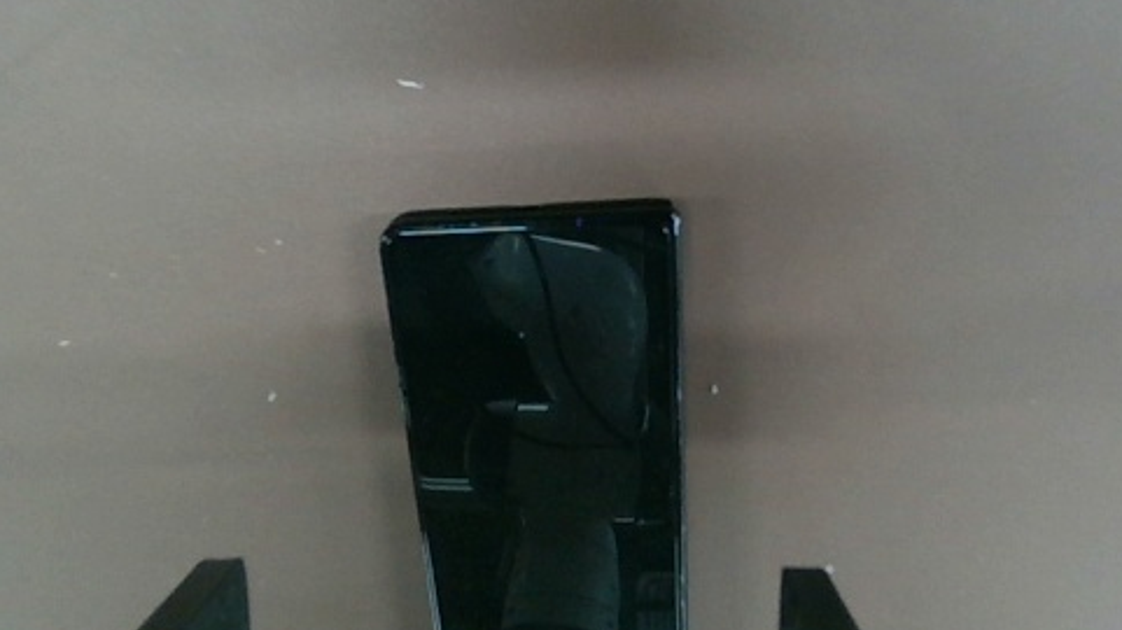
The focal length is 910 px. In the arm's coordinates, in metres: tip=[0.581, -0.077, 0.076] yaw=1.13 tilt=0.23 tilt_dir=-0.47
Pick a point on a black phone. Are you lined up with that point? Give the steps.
Black phone: at (533, 313)
Going straight down, the gripper lands at: (536, 410)
Offset right in the picture ≈ 0.000 m
Offset up in the picture ≈ 0.026 m
Picture right, in the arm's axes = (cos(yaw), sin(yaw)) = (cos(1.13), sin(1.13)) = (0.427, 0.904)
Picture up, in the arm's axes = (-sin(yaw), cos(yaw)) = (-0.904, 0.427)
Move = offset right × picture right + offset up × picture up = 0.000 × (0.427, 0.904) + 0.026 × (-0.904, 0.427) = (-0.024, 0.011) m
Target = tip + move = (0.581, -0.077) + (-0.024, 0.011) = (0.557, -0.066) m
Distance to move = √((-0.024)² + 0.011²) = 0.026 m
Lined up (within 0.02 m)? 0.026 ≥ 0.02, so no
